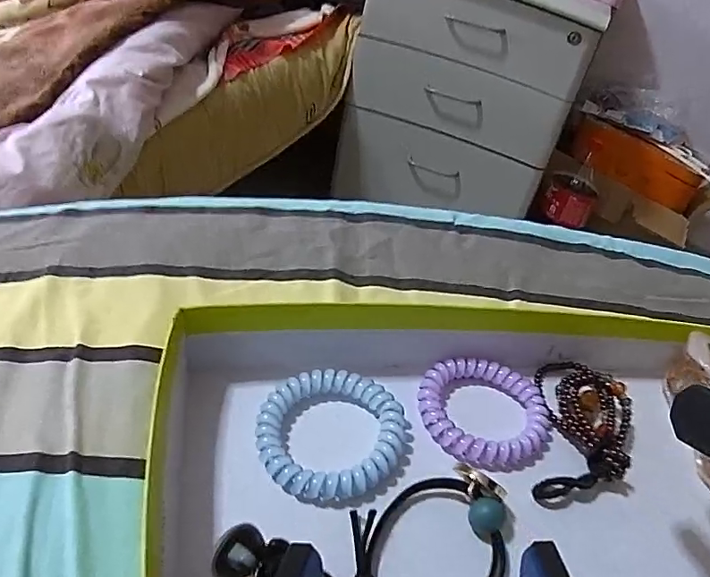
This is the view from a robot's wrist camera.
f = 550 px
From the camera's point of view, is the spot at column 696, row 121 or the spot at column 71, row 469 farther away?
spot at column 696, row 121
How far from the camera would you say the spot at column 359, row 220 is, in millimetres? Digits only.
302
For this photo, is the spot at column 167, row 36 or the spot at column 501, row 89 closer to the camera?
spot at column 167, row 36
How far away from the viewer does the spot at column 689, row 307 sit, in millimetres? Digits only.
303
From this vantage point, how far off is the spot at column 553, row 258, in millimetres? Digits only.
308
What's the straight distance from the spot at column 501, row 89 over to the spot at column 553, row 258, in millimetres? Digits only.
664
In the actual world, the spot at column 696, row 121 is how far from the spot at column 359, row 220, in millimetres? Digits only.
1215
